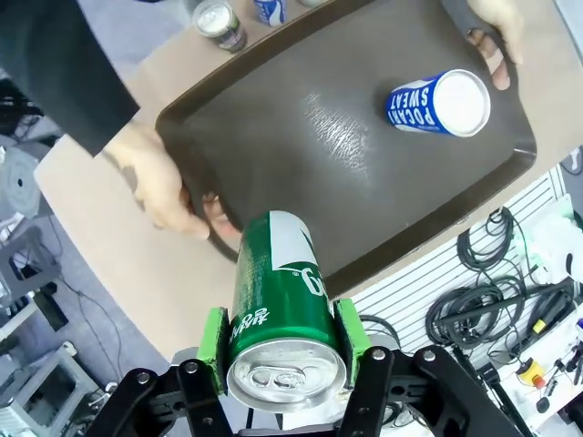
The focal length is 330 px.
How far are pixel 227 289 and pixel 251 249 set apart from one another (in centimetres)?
48.0

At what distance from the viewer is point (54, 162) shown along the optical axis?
0.561 meters

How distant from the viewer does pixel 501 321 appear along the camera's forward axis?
0.811 meters

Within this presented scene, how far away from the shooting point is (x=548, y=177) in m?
0.703

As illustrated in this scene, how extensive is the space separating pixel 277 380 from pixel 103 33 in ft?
5.802

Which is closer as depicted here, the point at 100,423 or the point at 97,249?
the point at 100,423

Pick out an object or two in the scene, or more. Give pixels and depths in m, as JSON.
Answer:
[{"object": "Chilsung can", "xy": [281, 313], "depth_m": 0.125}, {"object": "Pocari can", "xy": [438, 104], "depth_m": 0.206}]

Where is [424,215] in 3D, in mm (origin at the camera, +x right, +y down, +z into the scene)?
(163, -8, 379)

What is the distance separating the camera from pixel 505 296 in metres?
0.788

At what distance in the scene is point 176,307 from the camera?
2.141 feet

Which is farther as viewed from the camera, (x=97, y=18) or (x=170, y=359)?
(x=97, y=18)

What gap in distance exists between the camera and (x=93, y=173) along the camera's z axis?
56.8 centimetres

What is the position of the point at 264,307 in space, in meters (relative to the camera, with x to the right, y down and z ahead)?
(-0.011, 0.035, 0.131)

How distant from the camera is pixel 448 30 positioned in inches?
11.46

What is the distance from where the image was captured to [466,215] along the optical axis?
0.351m

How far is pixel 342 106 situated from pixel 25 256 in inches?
86.76

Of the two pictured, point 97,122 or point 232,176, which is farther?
point 232,176

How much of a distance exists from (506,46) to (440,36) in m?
0.076
